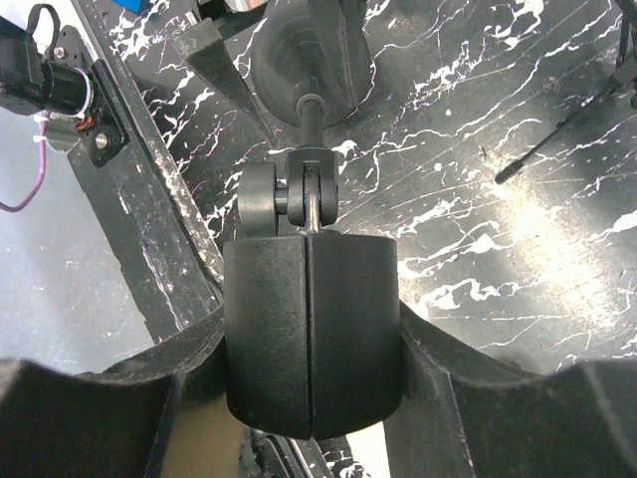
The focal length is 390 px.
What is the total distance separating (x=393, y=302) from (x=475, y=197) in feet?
0.909

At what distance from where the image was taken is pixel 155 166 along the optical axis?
0.503m

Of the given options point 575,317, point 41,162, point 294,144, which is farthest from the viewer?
point 41,162

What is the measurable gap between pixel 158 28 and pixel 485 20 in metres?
0.379

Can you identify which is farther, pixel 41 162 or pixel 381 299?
pixel 41 162

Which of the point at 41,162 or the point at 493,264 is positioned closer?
the point at 493,264

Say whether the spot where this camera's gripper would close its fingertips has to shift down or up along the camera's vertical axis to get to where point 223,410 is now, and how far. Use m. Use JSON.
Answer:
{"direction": "down", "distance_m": 0.020}

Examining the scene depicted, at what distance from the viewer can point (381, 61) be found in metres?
0.372

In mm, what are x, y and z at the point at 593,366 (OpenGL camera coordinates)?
(24, -11, -34)

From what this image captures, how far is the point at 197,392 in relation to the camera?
0.238 feet

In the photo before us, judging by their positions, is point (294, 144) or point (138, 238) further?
point (138, 238)

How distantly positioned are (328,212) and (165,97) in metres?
0.430

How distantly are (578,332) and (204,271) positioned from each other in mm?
393

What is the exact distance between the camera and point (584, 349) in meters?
0.319

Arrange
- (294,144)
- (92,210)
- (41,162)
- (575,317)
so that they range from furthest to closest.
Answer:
(41,162) → (92,210) → (294,144) → (575,317)

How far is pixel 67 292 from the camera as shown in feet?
1.896

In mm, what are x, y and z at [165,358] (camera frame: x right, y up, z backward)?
(-31, -24, -79)

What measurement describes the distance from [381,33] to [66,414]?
40.5cm

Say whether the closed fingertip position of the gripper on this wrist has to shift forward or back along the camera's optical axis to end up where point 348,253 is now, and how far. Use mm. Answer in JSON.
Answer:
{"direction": "back", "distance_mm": 55}

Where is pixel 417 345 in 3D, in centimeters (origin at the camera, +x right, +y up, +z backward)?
(2.2, -2.3, -8.9)

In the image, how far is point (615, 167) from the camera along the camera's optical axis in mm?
304

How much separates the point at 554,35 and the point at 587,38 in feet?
0.077

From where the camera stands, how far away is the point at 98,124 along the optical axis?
52.4cm

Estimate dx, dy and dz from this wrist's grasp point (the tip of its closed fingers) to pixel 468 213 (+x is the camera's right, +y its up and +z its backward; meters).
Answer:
(0.136, 0.046, -0.201)

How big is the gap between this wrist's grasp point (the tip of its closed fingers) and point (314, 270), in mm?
60

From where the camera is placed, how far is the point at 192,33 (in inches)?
7.13

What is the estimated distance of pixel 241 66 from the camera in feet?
1.424
